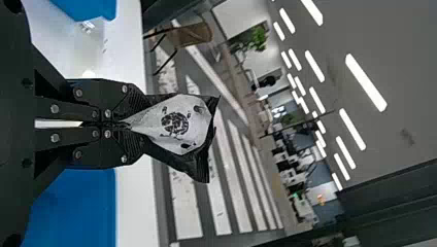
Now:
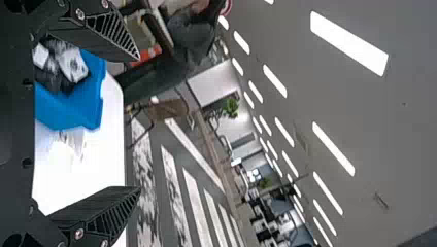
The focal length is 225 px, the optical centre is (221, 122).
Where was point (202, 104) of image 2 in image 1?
[228, 36]
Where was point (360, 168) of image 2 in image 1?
[392, 102]
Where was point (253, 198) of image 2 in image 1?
[275, 131]
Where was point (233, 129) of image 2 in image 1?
[260, 63]
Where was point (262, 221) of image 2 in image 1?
[283, 153]
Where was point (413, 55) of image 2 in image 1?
out of view
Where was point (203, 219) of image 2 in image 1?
[227, 147]
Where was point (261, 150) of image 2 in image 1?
[288, 87]
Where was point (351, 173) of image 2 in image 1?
[382, 108]
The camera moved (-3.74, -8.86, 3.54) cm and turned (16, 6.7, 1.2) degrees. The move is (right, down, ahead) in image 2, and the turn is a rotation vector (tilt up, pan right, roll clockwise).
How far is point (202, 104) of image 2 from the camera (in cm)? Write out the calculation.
Match in image 1: (228, 36)
Lens distortion: small
Corrected for the turn = (228, 36) rotated by (-16, -6.7, -1.2) degrees = (201, 103)
Shift in x = 201 - 202 = -1 px, too small to triangulate
Depth ~ 882.7 cm
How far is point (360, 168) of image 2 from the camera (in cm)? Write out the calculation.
Match in image 1: (392, 102)
Lens distortion: small
Corrected for the turn = (392, 102) rotated by (-16, -6.7, -1.2) degrees = (356, 161)
Shift in y = 161 - 168 = -7 px, too small to triangulate
Depth ~ 348.4 cm
